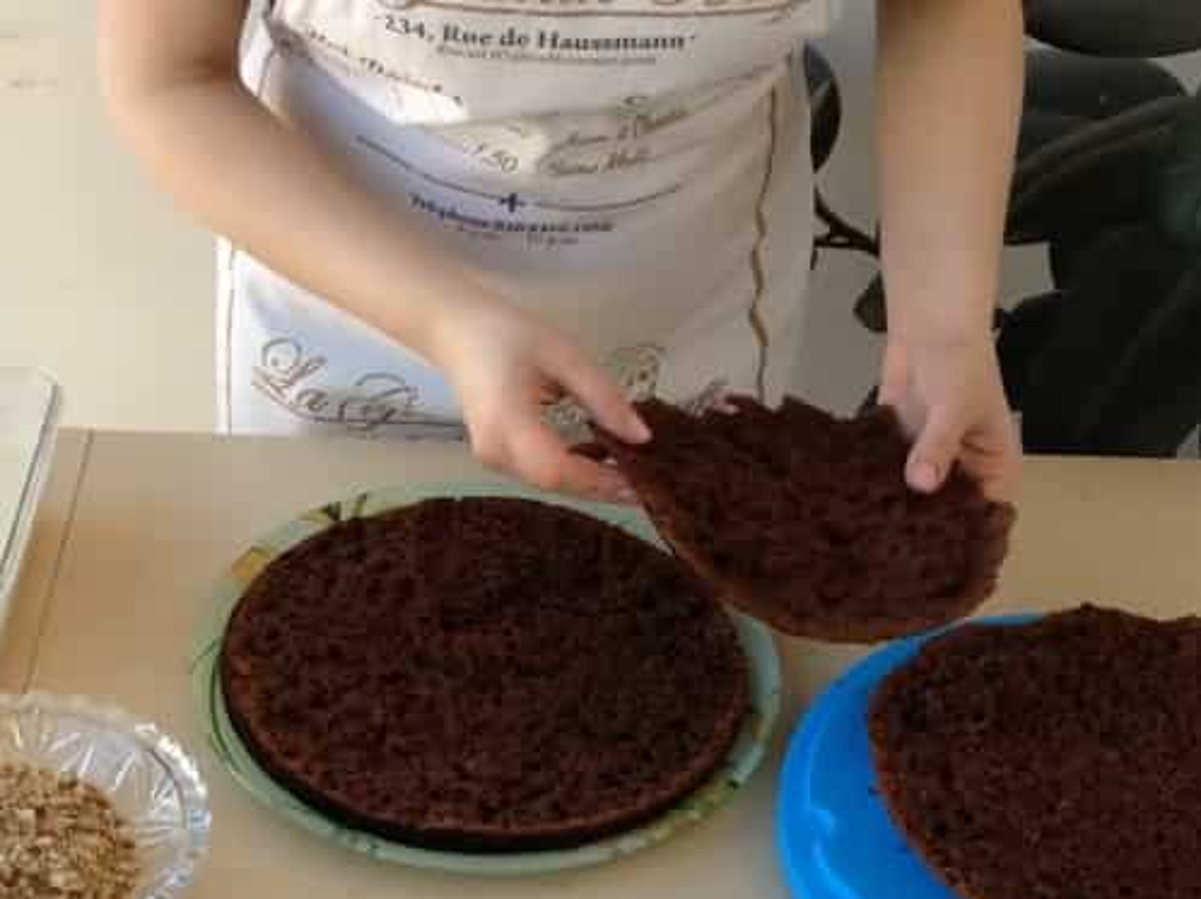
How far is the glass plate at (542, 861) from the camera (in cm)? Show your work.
Edges: (193, 677), (784, 677)
Physical span ~ 28.8 cm
Span in pixels = 784 - 193 = 591 px
Focal length ~ 1900 px
Distance from the camera = focal length * physical span / span in pixels = 1900 * 28.8 / 591 = 92.6 cm
